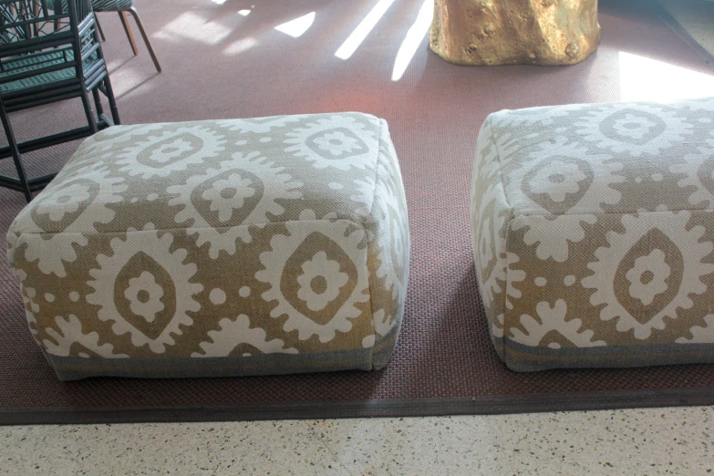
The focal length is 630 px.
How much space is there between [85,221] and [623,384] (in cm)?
99

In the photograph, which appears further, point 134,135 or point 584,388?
point 134,135

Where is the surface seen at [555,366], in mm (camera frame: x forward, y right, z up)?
(1141, 359, -231)

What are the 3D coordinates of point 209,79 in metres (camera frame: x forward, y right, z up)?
(2.77, -0.65, 0.69)

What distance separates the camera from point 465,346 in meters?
1.23

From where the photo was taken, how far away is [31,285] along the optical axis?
1104mm

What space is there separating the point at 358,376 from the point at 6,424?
0.64 metres

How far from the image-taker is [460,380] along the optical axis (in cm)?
116

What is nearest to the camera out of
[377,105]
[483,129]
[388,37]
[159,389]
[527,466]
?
[527,466]

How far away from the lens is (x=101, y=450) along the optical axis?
108 cm

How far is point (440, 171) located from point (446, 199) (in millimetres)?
183

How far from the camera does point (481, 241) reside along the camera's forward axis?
1.19m

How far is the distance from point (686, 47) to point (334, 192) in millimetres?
2299

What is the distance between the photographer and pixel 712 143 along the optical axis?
43.6 inches

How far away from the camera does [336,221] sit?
105cm

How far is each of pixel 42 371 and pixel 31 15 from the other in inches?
50.8

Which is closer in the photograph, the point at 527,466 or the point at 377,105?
the point at 527,466

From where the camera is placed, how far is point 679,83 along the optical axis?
2.38 metres

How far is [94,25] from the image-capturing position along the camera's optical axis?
1970mm

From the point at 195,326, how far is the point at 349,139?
48cm

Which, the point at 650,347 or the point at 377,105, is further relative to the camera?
the point at 377,105

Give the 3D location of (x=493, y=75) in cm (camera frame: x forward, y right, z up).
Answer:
(259, 56, 67)

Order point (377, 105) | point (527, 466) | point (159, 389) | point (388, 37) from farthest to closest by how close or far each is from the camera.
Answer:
point (388, 37) → point (377, 105) → point (159, 389) → point (527, 466)
